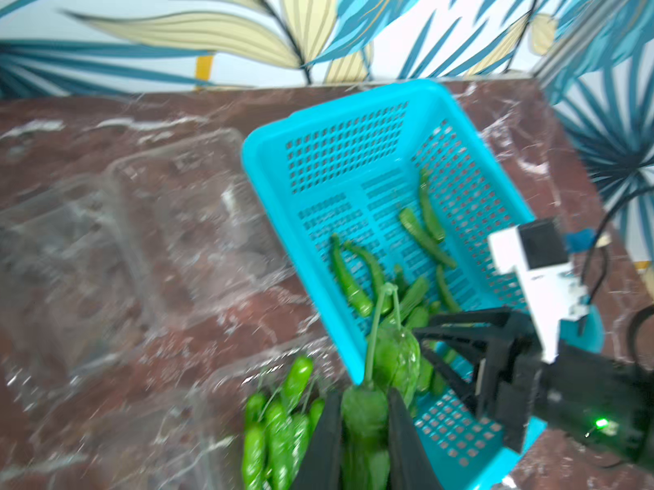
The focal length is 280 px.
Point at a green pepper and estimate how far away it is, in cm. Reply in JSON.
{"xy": [409, 220], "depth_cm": 38.4}
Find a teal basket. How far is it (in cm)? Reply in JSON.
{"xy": [332, 164], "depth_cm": 35.2}
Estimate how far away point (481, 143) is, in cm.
33.8
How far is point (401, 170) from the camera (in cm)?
42.3
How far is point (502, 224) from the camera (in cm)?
34.3
